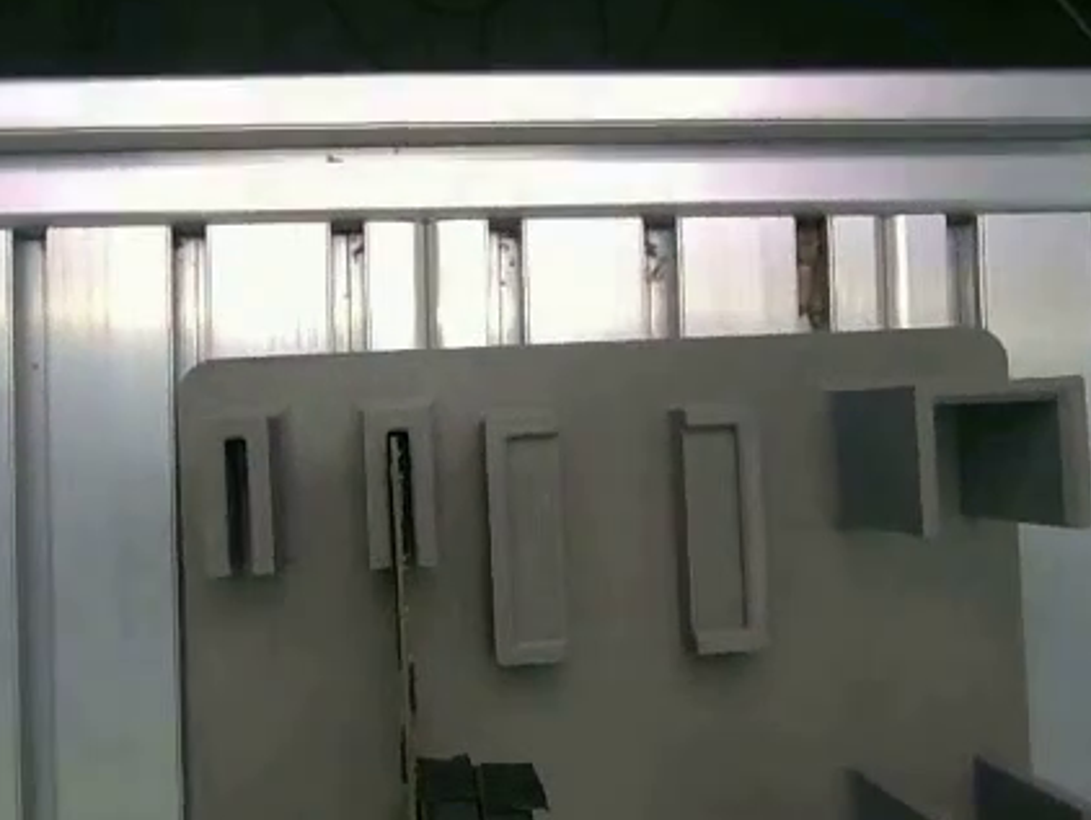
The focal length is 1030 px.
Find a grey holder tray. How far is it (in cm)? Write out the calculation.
Pixel: (714, 570)
Edge pixels: (184, 672), (1021, 648)
Span in pixels = √((1021 - 184)² + (672 - 648)²) = 837 px
Actual span ≈ 20.9 cm
Depth = focal length × actual span / span in pixels = 1030 × 20.9 / 837 = 25.7 cm
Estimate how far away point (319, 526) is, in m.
0.250
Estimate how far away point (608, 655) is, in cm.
25.1
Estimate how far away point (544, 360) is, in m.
0.253
